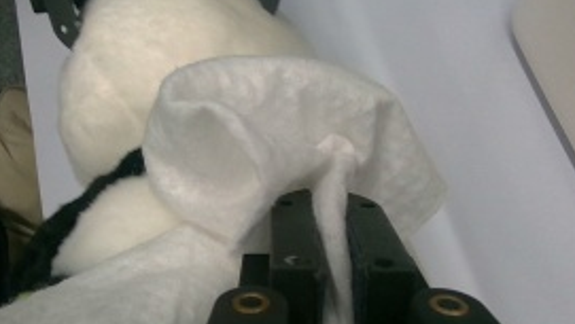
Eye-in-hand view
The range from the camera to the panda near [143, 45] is 6.4 in.
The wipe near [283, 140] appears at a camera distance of 4.8 in.
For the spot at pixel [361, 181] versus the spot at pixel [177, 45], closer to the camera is the spot at pixel [361, 181].
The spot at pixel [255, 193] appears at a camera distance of 4.4 in.
